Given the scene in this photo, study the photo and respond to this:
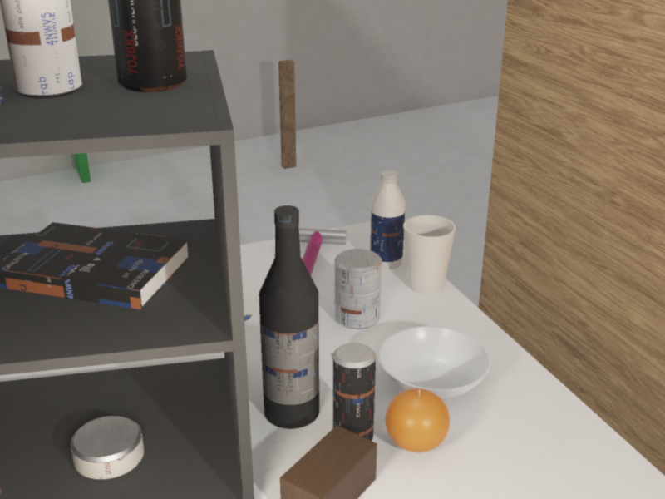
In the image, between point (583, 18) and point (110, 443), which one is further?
point (583, 18)

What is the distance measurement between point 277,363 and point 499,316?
89.0cm

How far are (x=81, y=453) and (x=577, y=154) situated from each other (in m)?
0.98

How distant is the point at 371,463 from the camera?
99.3cm

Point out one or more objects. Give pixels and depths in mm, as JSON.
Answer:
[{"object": "bottle", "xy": [289, 330], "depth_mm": 1031}]

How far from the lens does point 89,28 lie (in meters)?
3.37

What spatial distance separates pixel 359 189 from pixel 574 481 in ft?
7.99

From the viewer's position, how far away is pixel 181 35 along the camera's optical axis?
0.86 metres

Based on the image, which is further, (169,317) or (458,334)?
(458,334)

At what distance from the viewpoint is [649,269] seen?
1.37 m

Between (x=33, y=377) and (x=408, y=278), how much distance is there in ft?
2.04

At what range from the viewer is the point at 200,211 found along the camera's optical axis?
3188mm

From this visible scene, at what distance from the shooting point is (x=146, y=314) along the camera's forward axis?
35.53 inches

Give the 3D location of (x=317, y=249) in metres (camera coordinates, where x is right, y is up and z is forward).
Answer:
(-0.027, 0.001, 1.525)

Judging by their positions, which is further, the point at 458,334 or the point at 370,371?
the point at 458,334

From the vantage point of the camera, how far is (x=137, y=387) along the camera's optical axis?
1.16 meters

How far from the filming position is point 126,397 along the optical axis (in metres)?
1.14

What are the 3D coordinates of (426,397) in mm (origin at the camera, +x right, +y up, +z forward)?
(118, -186, 1040)
